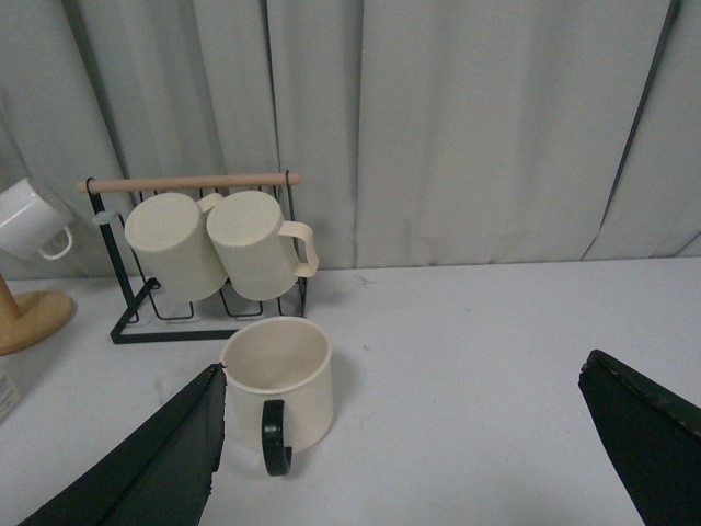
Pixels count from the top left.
- What's the camera depth reading for the spot at pixel (581,322)?
- The range from the camera to the spot at pixel (581,322) is 529 millimeters.
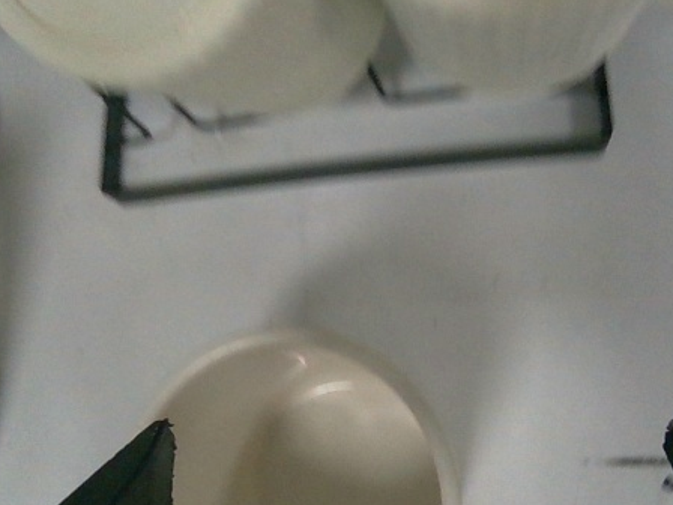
- What's the camera depth reading for the spot at pixel (500,226)?
- The range from the camera to the spot at pixel (500,226) is 247 millimeters.
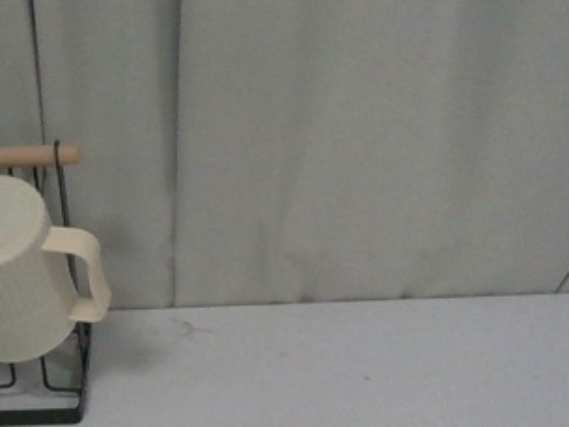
- What's the camera depth reading for the spot at pixel (243,66)?
- The range from the camera to the spot at pixel (243,66) is 526 millimeters.
